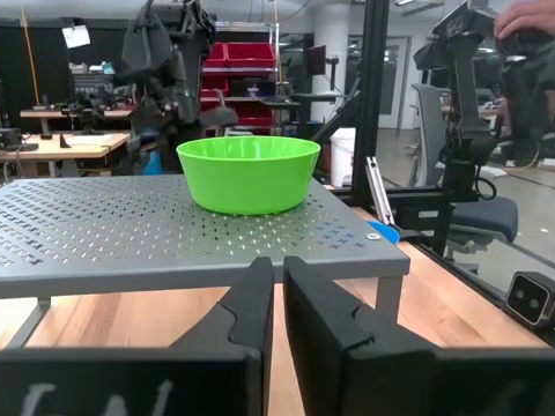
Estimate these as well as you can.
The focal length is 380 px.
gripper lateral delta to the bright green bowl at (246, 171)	10 mm left
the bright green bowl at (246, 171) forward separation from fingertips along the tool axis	162 mm
